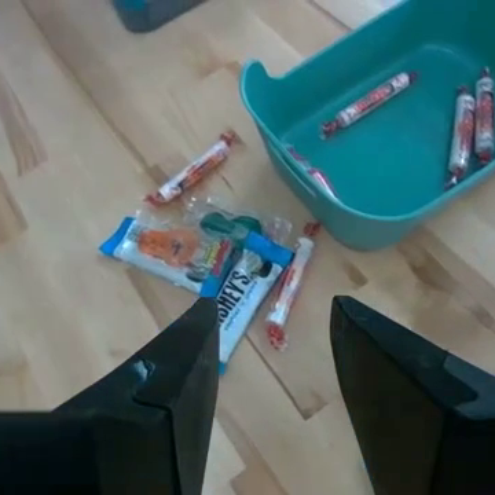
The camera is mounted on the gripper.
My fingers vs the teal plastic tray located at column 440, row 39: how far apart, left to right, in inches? From here, 6 in right.
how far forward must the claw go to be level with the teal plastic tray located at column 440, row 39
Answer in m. Estimated 0.29 m.
